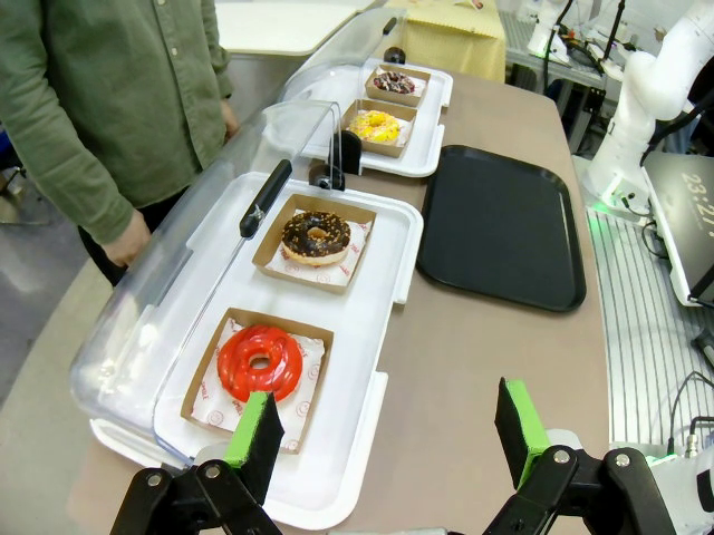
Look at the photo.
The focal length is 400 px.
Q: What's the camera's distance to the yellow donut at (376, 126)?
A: That's 72.3 cm.
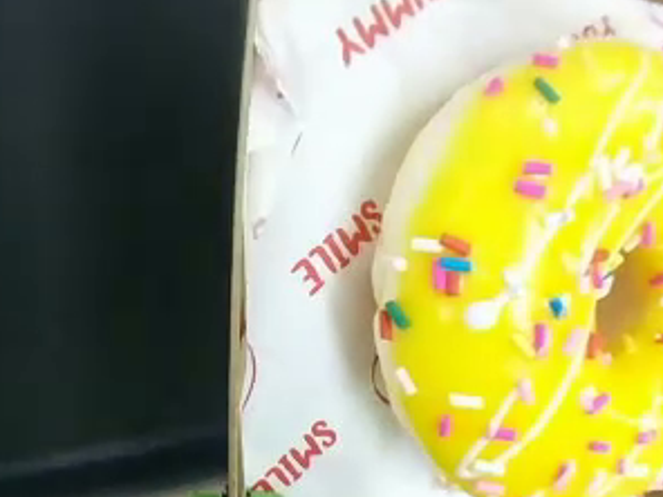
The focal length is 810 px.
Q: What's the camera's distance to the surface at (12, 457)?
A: That's 25.6 cm.
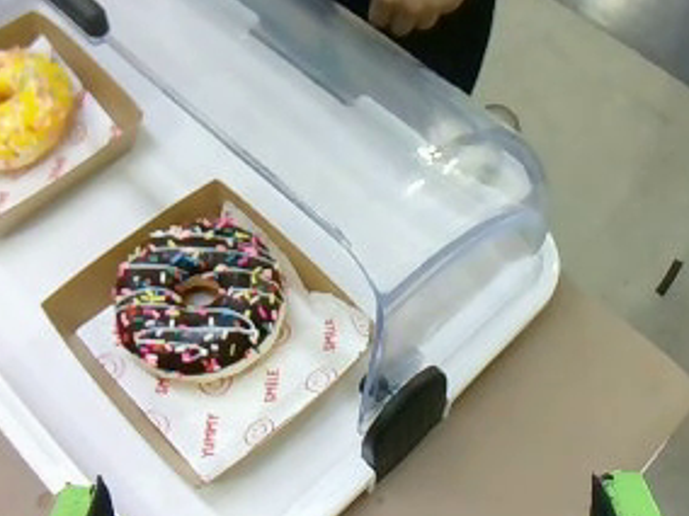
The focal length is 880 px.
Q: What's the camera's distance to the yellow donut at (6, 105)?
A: That's 53.6 cm.
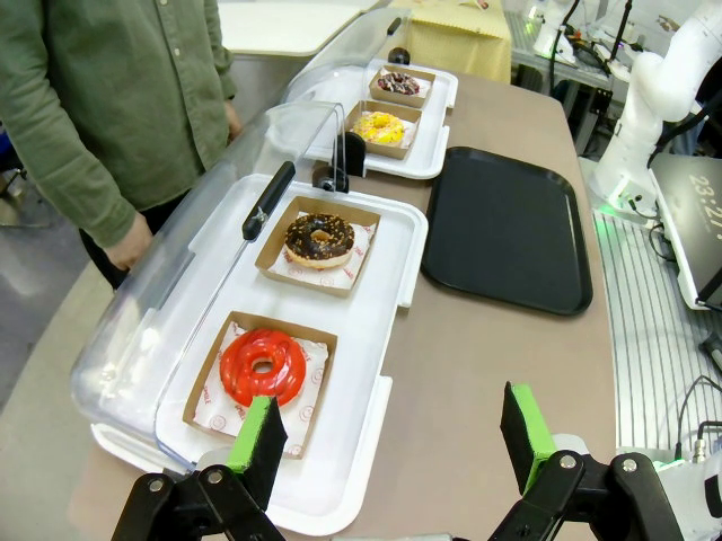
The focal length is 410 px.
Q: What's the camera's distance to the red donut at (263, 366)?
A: That's 42.3 cm.
